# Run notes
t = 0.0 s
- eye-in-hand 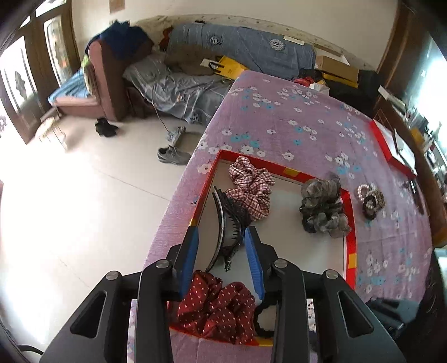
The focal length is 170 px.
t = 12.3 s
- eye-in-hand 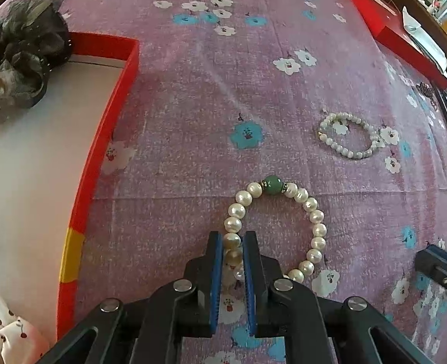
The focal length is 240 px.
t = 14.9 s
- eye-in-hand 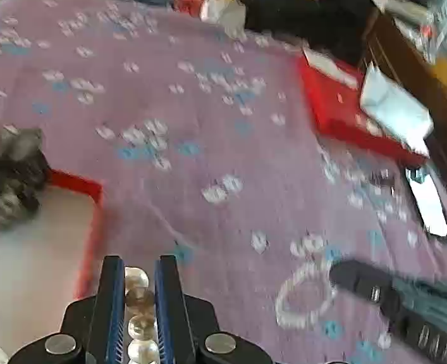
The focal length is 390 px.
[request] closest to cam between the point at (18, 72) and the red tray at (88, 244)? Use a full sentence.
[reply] Of the point at (18, 72) and the red tray at (88, 244), the one in front from the camera's view is the red tray at (88, 244).
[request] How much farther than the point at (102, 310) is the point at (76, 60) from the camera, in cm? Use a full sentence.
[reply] The front-to-back separation from the point at (102, 310) back to the point at (76, 60) is 44.1 cm.
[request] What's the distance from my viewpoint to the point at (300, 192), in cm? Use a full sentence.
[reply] Along the camera's viewing axis, the point at (300, 192) is 50.0 cm out.
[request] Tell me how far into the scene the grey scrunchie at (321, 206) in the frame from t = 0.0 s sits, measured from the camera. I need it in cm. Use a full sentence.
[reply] The z-distance from the camera to the grey scrunchie at (321, 206) in the frame from t = 0.0 s is 22.3 cm.
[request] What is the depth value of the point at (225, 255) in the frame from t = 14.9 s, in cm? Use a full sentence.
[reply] The depth at the point at (225, 255) in the frame from t = 14.9 s is 39.1 cm.
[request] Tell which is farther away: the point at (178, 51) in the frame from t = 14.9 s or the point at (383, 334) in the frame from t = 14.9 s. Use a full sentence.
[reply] Between the point at (178, 51) in the frame from t = 14.9 s and the point at (383, 334) in the frame from t = 14.9 s, the more distant from the lens is the point at (178, 51) in the frame from t = 14.9 s.
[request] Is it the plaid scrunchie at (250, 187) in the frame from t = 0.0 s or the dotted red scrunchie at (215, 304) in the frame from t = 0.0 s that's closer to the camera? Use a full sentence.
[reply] Of the plaid scrunchie at (250, 187) in the frame from t = 0.0 s and the dotted red scrunchie at (215, 304) in the frame from t = 0.0 s, the one in front from the camera's view is the dotted red scrunchie.
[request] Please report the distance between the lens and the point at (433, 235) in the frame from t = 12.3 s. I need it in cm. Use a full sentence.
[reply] The point at (433, 235) in the frame from t = 12.3 s has a depth from the camera of 17.5 cm.
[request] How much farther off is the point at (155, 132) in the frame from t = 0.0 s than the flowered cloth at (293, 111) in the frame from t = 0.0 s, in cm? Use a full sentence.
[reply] The difference in camera distance, the point at (155, 132) in the frame from t = 0.0 s minus the flowered cloth at (293, 111) in the frame from t = 0.0 s, is 97.6 cm.
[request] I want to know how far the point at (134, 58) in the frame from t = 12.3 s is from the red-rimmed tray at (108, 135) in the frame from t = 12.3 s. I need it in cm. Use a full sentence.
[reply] The Euclidean distance from the point at (134, 58) in the frame from t = 12.3 s to the red-rimmed tray at (108, 135) in the frame from t = 12.3 s measures 5.4 cm.
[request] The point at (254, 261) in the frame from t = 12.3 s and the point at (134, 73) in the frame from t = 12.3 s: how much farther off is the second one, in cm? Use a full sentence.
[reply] Seen from the camera, the point at (134, 73) in the frame from t = 12.3 s lies further off than the point at (254, 261) in the frame from t = 12.3 s by about 5.3 cm.
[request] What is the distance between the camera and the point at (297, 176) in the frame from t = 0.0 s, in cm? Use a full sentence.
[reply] The z-distance from the camera to the point at (297, 176) in the frame from t = 0.0 s is 28.0 cm.
